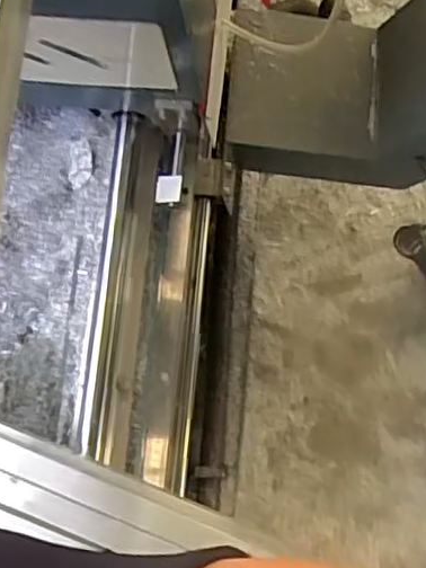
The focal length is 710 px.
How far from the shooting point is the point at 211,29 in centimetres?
80.9

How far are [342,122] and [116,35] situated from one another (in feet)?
1.386

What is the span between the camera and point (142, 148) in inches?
32.15

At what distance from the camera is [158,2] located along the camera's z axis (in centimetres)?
54.6

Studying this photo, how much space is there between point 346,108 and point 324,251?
1.465 ft

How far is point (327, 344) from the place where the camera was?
1.328m

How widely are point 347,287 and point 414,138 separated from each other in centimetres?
51.4

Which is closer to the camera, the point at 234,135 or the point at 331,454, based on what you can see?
the point at 234,135

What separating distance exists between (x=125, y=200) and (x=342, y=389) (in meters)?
0.675

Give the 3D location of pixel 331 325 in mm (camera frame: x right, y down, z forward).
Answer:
(228, 77, 1332)

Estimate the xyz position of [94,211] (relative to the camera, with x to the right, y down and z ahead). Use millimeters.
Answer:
(-135, -85, 821)

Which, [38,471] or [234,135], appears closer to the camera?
[38,471]

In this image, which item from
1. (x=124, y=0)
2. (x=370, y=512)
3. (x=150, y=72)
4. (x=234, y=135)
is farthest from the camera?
(x=370, y=512)

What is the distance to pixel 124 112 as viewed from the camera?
778mm

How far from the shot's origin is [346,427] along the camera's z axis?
1.296m

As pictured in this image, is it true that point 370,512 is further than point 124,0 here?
Yes

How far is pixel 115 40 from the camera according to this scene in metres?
0.616

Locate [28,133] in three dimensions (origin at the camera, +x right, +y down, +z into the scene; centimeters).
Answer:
(-22.2, -18.4, 86.8)

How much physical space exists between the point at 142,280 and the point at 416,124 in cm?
37.6

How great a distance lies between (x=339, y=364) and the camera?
1.318 meters

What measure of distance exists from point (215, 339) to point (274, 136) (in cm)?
32.9

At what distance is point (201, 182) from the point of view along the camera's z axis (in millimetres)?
920

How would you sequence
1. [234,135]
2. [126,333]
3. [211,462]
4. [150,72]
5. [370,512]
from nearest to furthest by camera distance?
[150,72]
[126,333]
[234,135]
[211,462]
[370,512]
